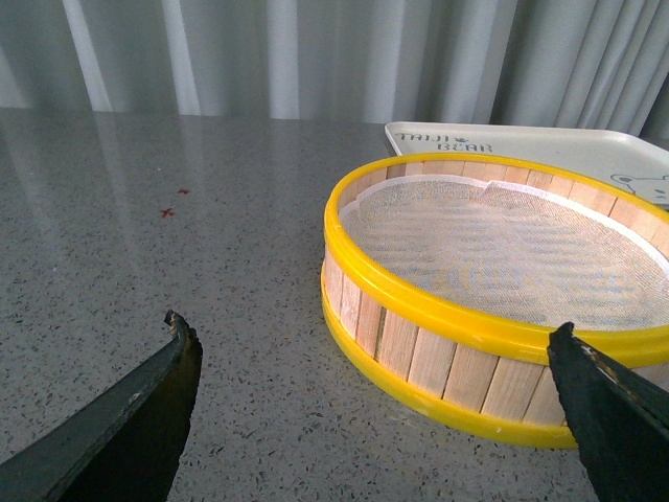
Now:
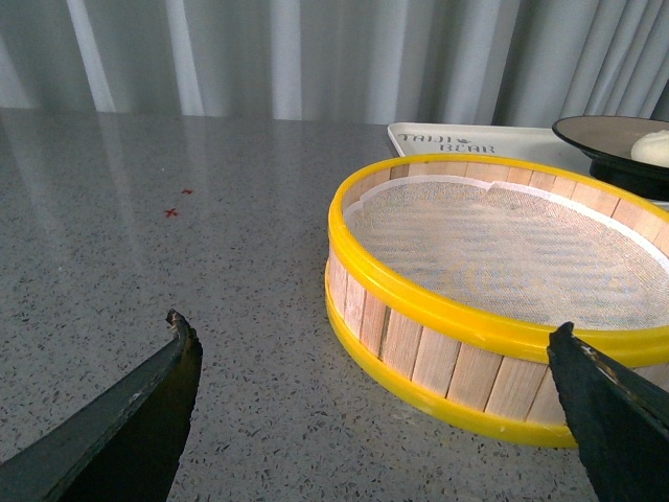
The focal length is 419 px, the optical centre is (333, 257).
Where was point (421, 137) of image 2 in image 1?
[419, 136]
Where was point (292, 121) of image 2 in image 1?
[289, 121]
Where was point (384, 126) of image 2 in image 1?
[381, 125]
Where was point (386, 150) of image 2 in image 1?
[383, 149]
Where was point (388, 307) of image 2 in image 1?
[383, 308]
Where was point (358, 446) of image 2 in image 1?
[353, 447]
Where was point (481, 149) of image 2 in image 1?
[478, 147]
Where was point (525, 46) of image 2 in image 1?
[522, 45]
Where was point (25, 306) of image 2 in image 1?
[19, 308]
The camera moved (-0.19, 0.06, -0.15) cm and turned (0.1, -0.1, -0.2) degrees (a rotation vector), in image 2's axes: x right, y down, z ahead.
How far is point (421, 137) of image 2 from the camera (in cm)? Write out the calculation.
In image 1: (419, 136)
Lens distortion: small
With the camera's turn undone = (419, 136) rotated by (-0.1, 0.1, 0.2) degrees = (420, 137)
Parallax in x = 420 − 421 = -1 px, too small to triangulate
Estimated depth ≈ 62.8 cm
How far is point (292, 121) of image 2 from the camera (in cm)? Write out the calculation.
In image 1: (289, 121)
Lens distortion: small
With the camera's turn undone = (289, 121) rotated by (-0.1, 0.1, 0.2) degrees = (290, 122)
Parallax in x = 290 − 292 = -2 px, too small to triangulate
Estimated depth ≈ 67.3 cm
